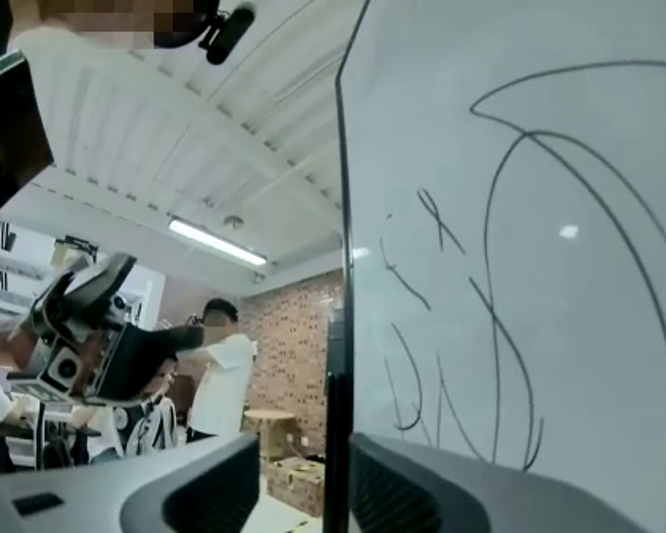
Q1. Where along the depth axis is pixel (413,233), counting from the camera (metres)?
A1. 0.159 m

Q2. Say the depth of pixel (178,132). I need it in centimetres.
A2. 163.3 cm

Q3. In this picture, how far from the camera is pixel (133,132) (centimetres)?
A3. 152.0 cm

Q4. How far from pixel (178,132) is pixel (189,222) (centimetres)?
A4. 81.9 cm

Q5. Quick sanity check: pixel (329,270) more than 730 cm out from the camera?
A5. no

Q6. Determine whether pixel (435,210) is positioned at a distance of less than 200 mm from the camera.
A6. yes

